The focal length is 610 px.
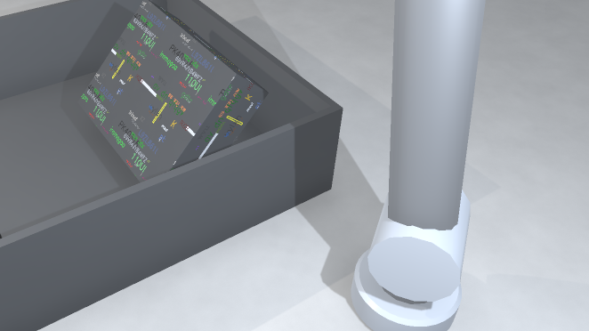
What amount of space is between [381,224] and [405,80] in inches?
6.05

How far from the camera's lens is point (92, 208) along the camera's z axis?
0.52m

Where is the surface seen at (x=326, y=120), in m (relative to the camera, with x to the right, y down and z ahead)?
(0.035, -0.049, 0.657)

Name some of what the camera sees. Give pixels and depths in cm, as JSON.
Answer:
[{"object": "box", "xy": [168, 95], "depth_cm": 67.3}]

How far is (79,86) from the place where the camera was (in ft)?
2.83

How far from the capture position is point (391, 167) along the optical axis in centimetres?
50.4

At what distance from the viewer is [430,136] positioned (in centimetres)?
45.6

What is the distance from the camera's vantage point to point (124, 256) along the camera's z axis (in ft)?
1.90

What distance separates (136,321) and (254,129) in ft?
1.06

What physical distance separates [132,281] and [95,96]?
0.862 feet

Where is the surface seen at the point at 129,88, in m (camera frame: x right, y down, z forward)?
(-0.197, -0.092, 0.715)

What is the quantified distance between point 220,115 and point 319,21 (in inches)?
19.16

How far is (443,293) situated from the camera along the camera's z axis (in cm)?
53.4

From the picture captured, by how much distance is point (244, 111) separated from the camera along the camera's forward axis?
0.66 m

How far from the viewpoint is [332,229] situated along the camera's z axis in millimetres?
690
